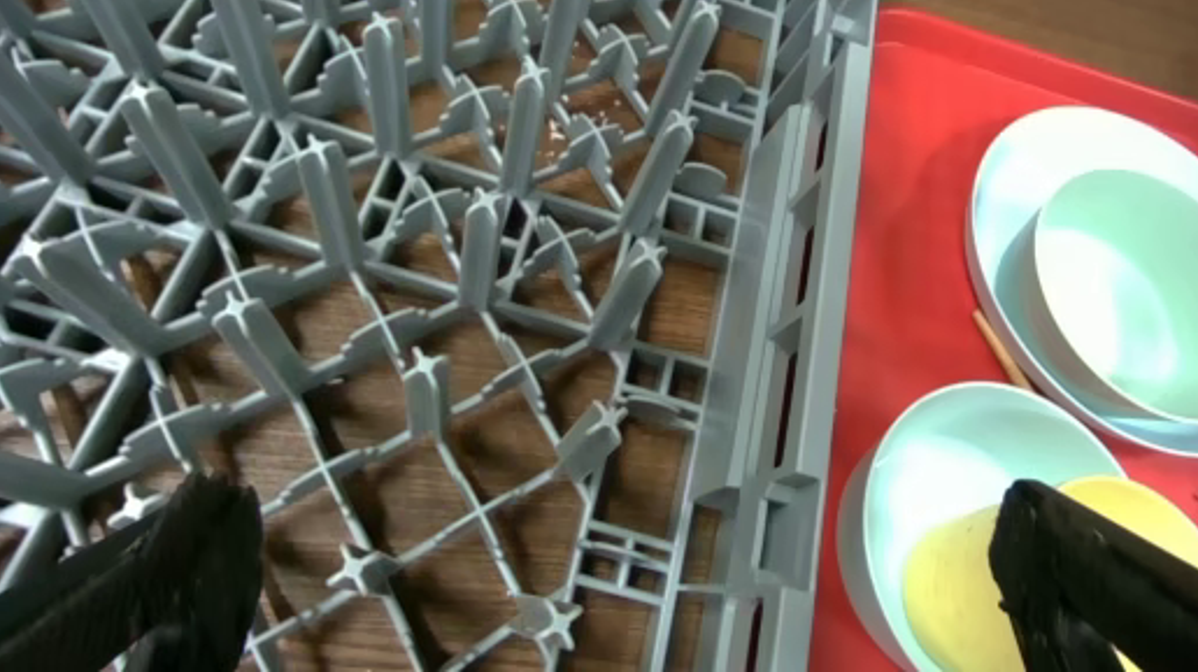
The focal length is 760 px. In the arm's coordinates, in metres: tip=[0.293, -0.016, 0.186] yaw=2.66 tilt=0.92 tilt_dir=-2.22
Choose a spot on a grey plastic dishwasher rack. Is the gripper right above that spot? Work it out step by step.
Grey plastic dishwasher rack: pixel (82, 98)
Going straight down, the gripper lands at: (512, 579)
Offset right in the picture ~ -0.180 m
Offset up in the picture ~ 0.170 m
Picture right, in the arm's axes = (cos(yaw), sin(yaw)) = (cos(2.66), sin(2.66)) = (-0.886, 0.463)
Picture up, in the arm's axes = (-sin(yaw), cos(yaw)) = (-0.463, -0.886)
Move = offset right * picture right + offset up * picture up = -0.180 * (-0.886, 0.463) + 0.170 * (-0.463, -0.886) = (0.081, -0.234) m
Target = tip + move = (0.293, -0.016) + (0.081, -0.234) = (0.374, -0.250) m
Distance to move = sqrt(0.081**2 + (-0.234)**2) = 0.248 m
Lined up (within 0.02 m)? 0.248 >= 0.02, so no
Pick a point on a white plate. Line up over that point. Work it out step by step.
White plate: pixel (1064, 140)
Going straight down, the gripper lands at: (512, 579)
Offset right in the picture ~ 0.279 m
Offset up in the picture ~ 0.220 m
Picture right, in the arm's axes = (cos(yaw), sin(yaw)) = (cos(2.66), sin(2.66)) = (-0.886, 0.463)
Picture up, in the arm's axes = (-sin(yaw), cos(yaw)) = (-0.463, -0.886)
Move = offset right * picture right + offset up * picture up = 0.279 * (-0.886, 0.463) + 0.220 * (-0.463, -0.886) = (-0.349, -0.066) m
Target = tip + move = (0.293, -0.016) + (-0.349, -0.066) = (-0.056, -0.082) m
Distance to move = sqrt((-0.349)**2 + (-0.066)**2) = 0.355 m
Lined up before the move (within 0.02 m)? 0.355 >= 0.02, so no
